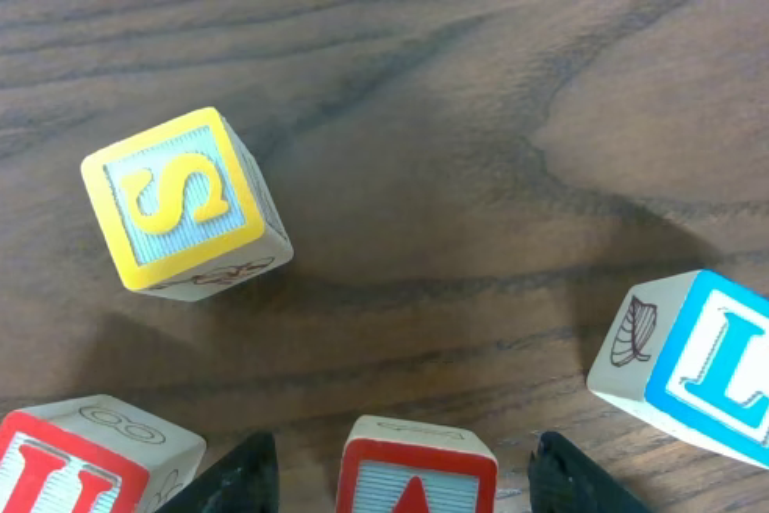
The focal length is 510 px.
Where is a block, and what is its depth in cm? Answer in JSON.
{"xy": [711, 360], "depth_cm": 9.8}
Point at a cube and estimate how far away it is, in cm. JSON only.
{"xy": [419, 468], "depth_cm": 9.4}
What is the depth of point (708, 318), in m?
0.10
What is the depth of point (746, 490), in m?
0.12
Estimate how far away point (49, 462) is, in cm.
9.3
